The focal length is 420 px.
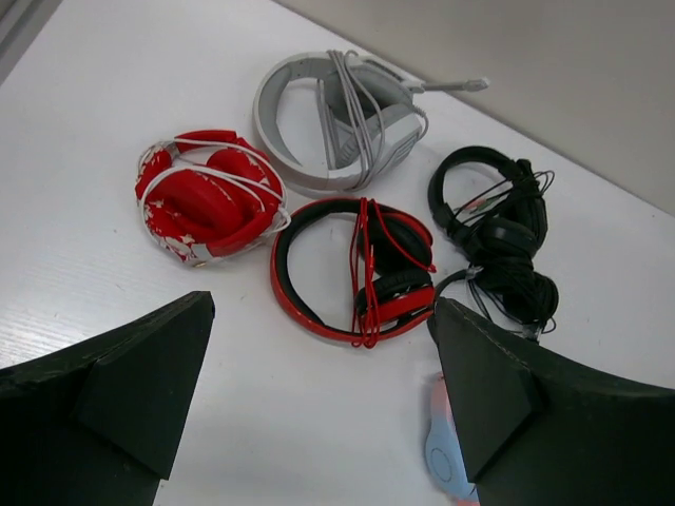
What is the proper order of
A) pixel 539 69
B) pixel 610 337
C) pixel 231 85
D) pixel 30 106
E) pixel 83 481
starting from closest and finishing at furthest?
pixel 83 481 < pixel 30 106 < pixel 231 85 < pixel 539 69 < pixel 610 337

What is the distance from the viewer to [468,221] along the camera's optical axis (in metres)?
0.579

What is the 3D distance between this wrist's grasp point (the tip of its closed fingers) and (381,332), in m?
0.288

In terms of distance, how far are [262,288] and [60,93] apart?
0.952ft

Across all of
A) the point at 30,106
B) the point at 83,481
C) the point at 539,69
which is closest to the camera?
the point at 83,481

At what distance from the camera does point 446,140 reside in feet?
2.072

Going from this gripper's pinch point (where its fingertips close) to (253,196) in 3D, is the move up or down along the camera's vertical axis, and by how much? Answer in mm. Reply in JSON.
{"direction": "up", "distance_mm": 74}

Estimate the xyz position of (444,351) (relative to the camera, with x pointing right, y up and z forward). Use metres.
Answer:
(0.034, -0.031, 0.133)

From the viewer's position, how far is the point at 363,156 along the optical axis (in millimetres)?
462

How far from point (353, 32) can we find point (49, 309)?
0.530 m

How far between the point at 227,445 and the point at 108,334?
0.328 metres

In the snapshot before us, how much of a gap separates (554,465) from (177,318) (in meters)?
0.100

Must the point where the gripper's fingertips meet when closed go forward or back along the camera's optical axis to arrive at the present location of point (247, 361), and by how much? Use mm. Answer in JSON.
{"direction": "forward", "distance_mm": 267}

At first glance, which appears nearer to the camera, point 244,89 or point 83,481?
point 83,481

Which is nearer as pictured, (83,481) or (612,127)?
(83,481)

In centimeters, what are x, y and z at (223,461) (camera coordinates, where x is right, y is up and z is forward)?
(-10.6, -18.9, 38.1)

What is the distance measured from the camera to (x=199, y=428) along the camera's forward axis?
381 millimetres

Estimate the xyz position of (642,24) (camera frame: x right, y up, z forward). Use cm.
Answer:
(37.9, 28.8, 50.9)

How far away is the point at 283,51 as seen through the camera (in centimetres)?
55.8

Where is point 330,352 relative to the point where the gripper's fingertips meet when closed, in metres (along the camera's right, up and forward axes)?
(-0.001, -0.089, 0.305)

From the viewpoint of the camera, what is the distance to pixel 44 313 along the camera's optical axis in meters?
0.361

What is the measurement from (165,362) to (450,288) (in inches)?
18.81

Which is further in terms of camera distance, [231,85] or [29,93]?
[231,85]

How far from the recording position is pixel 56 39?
44.1 centimetres

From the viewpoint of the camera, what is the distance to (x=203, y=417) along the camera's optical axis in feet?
1.263

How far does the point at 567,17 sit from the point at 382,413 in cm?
54.0

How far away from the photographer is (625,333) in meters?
0.659
